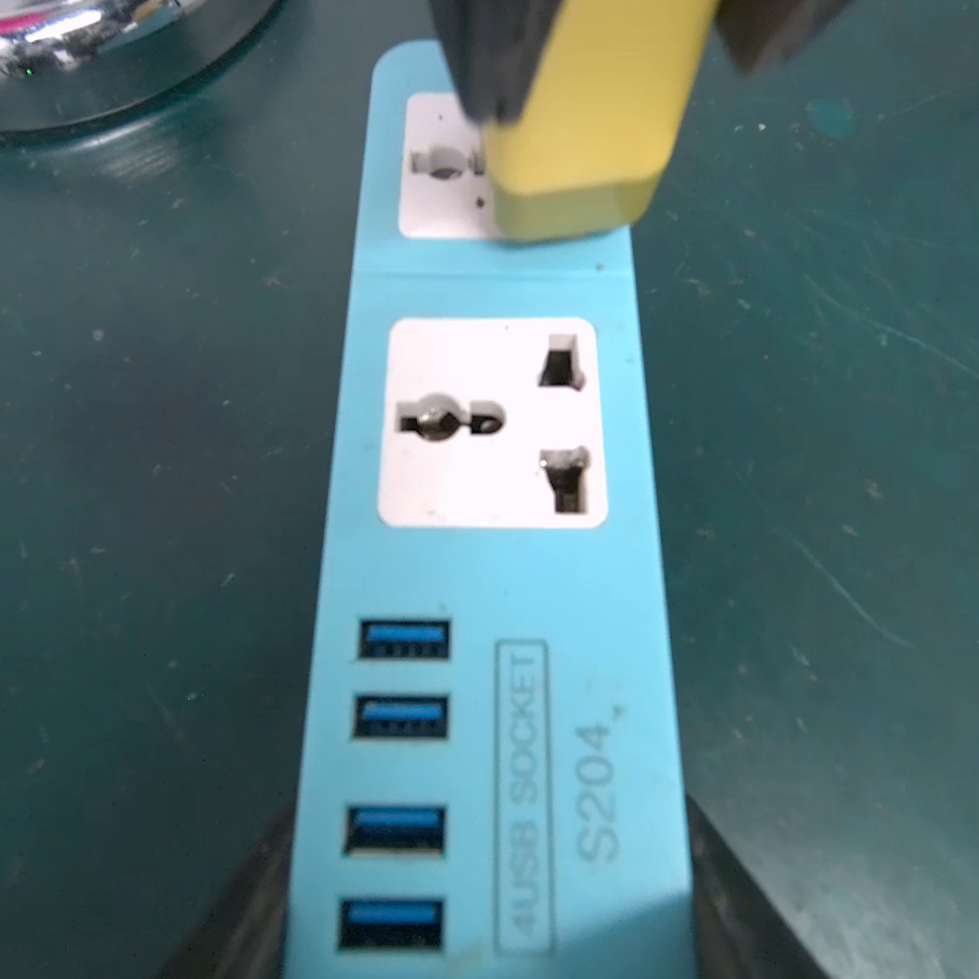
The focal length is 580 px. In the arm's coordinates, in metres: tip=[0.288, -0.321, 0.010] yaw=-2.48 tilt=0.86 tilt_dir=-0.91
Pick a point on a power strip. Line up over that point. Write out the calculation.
Power strip: pixel (507, 564)
Going straight down, the gripper lands at: (496, 826)
Error right in the image: about 0.002 m
Error up in the image: about 0.033 m
Image right, in the arm's axes = (cos(yaw), sin(yaw)) = (cos(-2.48), sin(-2.48)) = (-0.789, -0.614)
Image up, in the arm's axes = (-sin(yaw), cos(yaw)) = (0.614, -0.789)
Move = error right * image right + error up * image up = 0.002 * (-0.789, -0.614) + 0.033 * (0.614, -0.789) = (0.019, -0.027) m
New position = tip + move = (0.288, -0.321) + (0.019, -0.027) = (0.307, -0.348) m
Length of the move = sqrt(0.019^2 + (-0.027)^2) = 0.033 m
Lined up already (within 0.02 m)? 0.033 >= 0.02, so no
